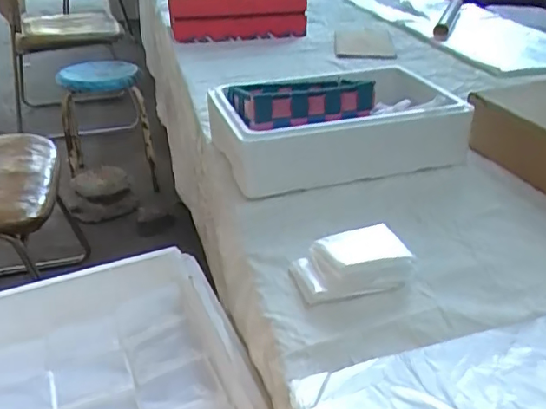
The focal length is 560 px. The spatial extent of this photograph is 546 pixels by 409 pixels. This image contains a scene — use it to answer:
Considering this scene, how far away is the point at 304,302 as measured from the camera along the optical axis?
53.7cm

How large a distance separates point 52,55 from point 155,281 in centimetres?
164.6

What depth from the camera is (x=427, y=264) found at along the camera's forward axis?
57.8cm

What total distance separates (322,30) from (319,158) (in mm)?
713

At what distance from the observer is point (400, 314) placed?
50.9cm

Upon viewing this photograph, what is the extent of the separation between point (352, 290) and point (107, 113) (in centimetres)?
214.5

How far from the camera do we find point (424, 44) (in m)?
1.194

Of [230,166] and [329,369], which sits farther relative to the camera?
[230,166]

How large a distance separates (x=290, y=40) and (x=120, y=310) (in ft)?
2.797

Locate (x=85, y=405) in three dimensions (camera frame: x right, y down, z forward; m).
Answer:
(-0.199, 0.213, 0.592)

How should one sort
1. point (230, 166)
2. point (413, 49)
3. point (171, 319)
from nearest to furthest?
1. point (171, 319)
2. point (230, 166)
3. point (413, 49)

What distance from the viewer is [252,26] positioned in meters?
1.313

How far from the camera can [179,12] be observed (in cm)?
134.8

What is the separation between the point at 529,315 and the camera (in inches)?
19.49

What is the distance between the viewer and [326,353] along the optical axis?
471mm

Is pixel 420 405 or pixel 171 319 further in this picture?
pixel 171 319

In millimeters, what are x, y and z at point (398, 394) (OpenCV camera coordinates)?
(98, 149, 435)

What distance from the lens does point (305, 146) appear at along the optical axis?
688mm

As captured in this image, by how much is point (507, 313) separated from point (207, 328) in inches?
12.63

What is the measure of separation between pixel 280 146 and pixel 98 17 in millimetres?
1637

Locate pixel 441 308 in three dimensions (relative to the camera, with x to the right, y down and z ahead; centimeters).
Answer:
(15.7, 9.8, 52.0)

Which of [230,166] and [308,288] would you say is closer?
[308,288]

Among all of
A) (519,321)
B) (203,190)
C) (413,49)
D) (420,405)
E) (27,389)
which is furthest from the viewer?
(413,49)
